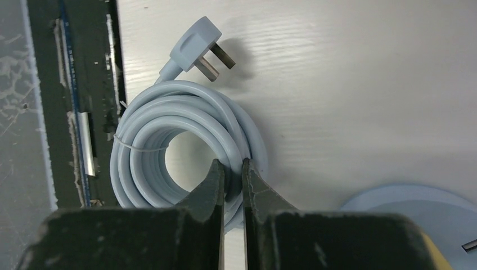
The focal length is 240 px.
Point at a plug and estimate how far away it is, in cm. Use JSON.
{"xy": [199, 39], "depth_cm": 15.6}
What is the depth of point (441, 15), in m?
0.142
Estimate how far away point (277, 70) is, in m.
0.181
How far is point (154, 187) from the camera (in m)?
0.164
